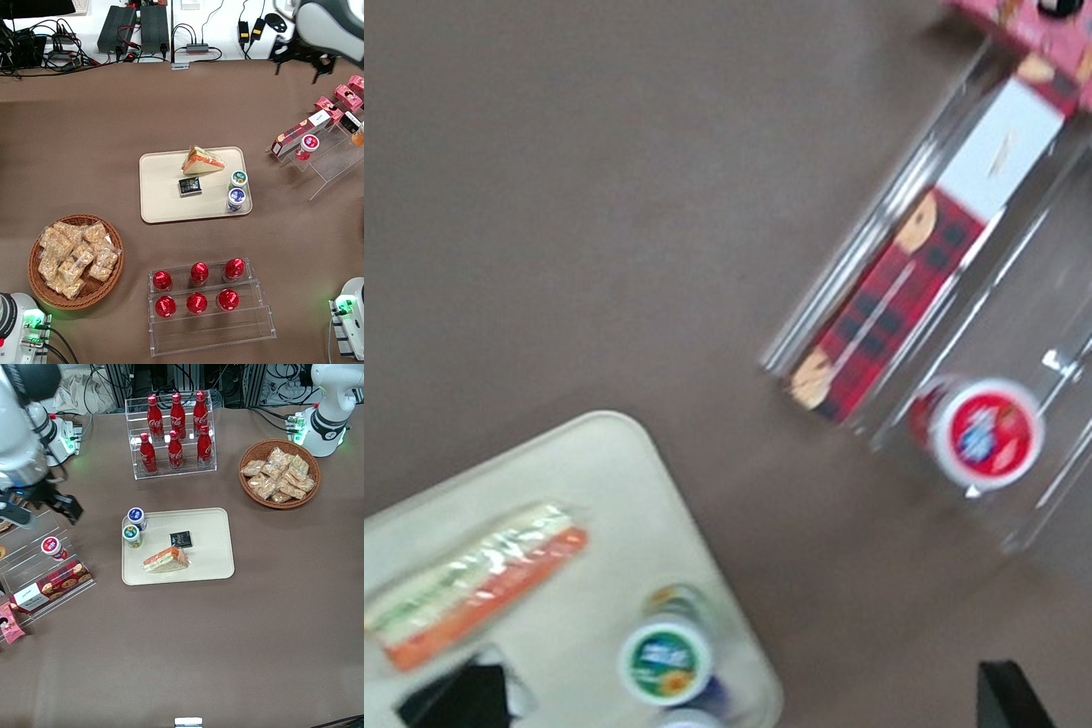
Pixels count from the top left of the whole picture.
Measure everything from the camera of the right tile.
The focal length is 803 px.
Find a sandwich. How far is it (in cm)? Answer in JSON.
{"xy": [470, 581], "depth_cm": 50.2}
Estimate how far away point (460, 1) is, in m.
0.54
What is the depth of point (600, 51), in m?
0.54
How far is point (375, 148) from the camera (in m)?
0.54
